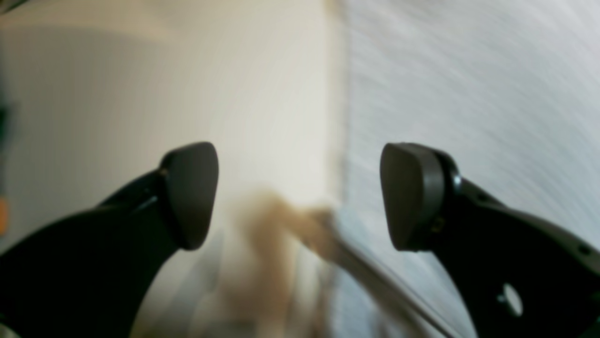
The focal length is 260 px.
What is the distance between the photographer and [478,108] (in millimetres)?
190

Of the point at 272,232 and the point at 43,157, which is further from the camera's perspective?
the point at 43,157

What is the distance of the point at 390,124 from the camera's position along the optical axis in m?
0.204

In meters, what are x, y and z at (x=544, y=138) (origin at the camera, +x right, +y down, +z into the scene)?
(0.164, -0.023, 0.172)

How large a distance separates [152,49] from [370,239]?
343 millimetres

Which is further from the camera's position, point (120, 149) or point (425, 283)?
point (120, 149)

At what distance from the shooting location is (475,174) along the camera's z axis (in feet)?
0.578

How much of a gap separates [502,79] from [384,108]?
8.9cm

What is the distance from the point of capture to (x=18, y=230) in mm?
281

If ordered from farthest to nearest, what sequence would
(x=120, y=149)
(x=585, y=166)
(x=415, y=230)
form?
(x=120, y=149) → (x=585, y=166) → (x=415, y=230)

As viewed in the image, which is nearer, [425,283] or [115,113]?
[425,283]

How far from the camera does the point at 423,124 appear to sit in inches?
7.76

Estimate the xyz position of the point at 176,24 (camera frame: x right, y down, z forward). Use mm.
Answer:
(-164, -188, 322)

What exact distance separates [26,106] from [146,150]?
0.844 ft

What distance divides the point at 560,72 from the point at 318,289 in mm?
237

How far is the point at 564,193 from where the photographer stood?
6.32 inches

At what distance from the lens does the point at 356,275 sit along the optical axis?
0.178m

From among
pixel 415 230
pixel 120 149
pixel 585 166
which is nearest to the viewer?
pixel 415 230

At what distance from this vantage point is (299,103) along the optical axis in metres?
0.234

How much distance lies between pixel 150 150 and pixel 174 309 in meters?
0.157

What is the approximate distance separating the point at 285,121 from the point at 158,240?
174 millimetres

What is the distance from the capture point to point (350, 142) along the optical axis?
20.9 cm

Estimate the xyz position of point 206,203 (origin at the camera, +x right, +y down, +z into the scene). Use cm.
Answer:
(-3.7, 1.2, 9.5)
